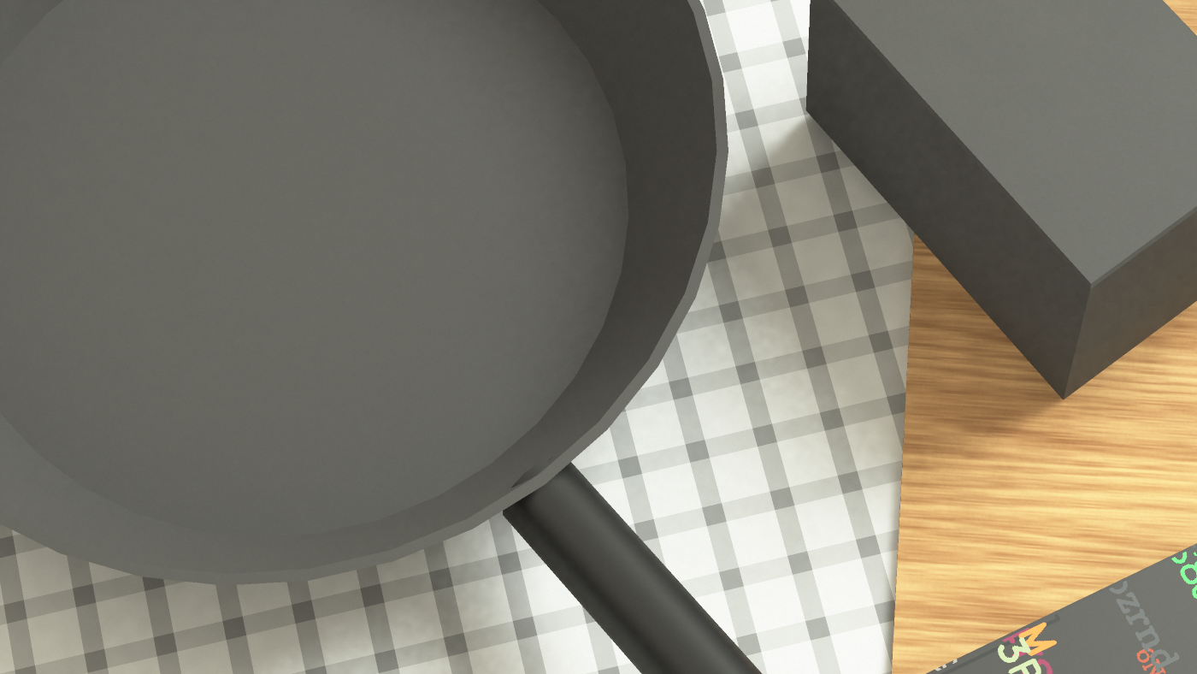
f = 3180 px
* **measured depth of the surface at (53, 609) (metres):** 0.82
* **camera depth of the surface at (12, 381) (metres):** 0.84
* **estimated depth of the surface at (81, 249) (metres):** 0.86
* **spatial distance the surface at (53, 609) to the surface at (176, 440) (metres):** 0.05
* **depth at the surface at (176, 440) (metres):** 0.83
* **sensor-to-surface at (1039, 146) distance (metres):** 0.78
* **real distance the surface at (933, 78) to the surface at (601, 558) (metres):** 0.14
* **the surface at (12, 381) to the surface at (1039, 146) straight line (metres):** 0.28
